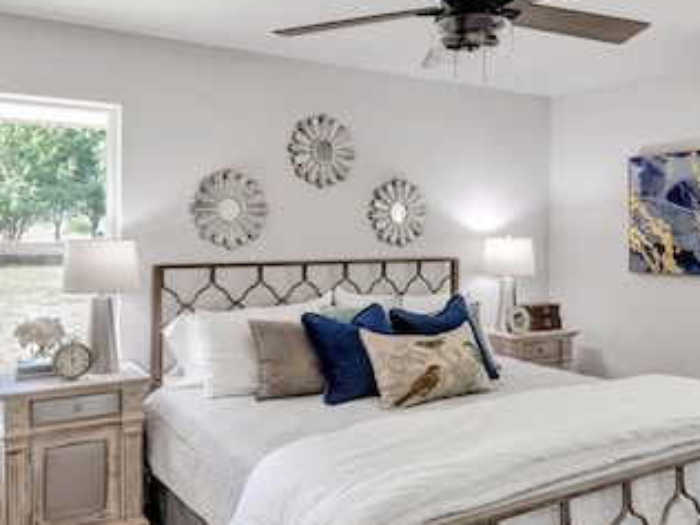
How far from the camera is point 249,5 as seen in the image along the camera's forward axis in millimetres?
3028

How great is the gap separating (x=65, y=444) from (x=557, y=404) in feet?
6.71

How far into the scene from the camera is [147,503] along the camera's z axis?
344 cm

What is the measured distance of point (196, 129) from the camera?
370 centimetres

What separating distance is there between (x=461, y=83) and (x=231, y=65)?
1.68 m

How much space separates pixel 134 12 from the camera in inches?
123

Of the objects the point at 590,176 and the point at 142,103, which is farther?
the point at 590,176

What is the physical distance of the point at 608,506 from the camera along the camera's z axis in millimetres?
2134

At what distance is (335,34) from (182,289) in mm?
1561

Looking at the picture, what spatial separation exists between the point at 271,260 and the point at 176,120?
36.9 inches

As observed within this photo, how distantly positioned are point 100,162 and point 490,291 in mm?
2758

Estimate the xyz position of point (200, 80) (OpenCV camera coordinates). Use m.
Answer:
(-0.81, -0.99, 3.70)

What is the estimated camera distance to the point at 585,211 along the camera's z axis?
192 inches

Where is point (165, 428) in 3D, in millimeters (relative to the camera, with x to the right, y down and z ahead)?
(-823, 734, 3116)

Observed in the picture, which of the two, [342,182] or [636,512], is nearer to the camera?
[636,512]

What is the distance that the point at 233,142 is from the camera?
150 inches

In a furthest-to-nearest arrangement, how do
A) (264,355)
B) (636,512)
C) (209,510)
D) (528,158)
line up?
(528,158) → (264,355) → (209,510) → (636,512)

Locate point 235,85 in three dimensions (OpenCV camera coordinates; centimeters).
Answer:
(-64, -99, 381)

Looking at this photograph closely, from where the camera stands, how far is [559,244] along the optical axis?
5083 millimetres

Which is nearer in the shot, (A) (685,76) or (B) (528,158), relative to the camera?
(A) (685,76)

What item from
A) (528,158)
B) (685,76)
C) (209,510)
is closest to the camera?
(209,510)

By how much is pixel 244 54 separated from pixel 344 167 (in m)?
0.89

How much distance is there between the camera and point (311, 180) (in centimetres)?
407
